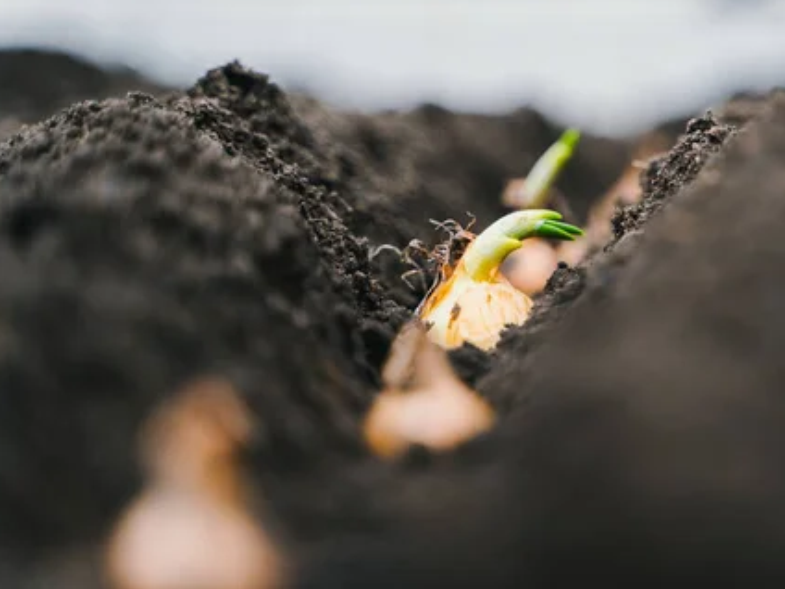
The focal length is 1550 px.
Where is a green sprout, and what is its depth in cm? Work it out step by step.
Pixel: (513, 239)
Opposite edges: (461, 262), (560, 217)
Size in the image = √((560 - 461)² + (262 - 217)²) = 109 px
Physical size ≈ 2.5 cm
Depth = focal length · physical size / size in the image = 1550 · 2.5 / 109 = 35.6 cm
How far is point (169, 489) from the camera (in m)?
0.230
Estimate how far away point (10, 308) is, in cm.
23.9
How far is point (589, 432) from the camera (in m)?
0.231
